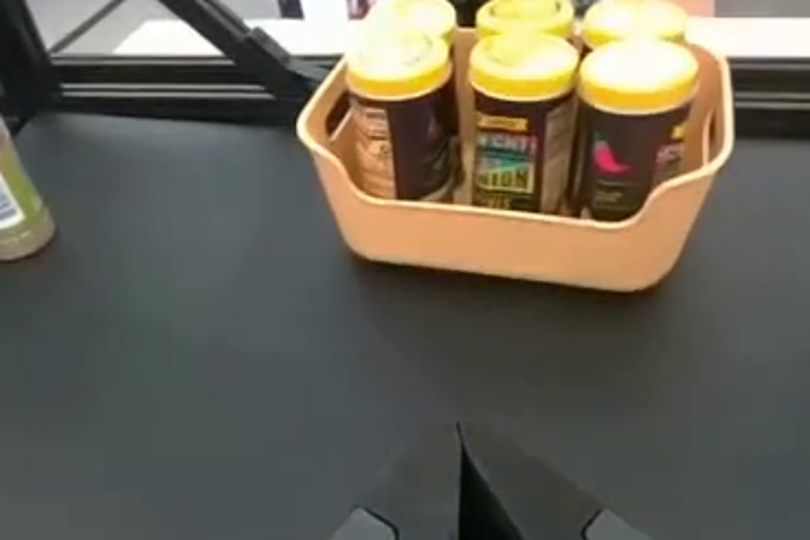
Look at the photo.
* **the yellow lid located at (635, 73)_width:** 47 millimeters.
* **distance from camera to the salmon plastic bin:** 352 millimeters.
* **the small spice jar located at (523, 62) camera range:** 312 millimeters.
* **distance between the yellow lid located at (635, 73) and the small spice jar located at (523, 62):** 48 millimeters.
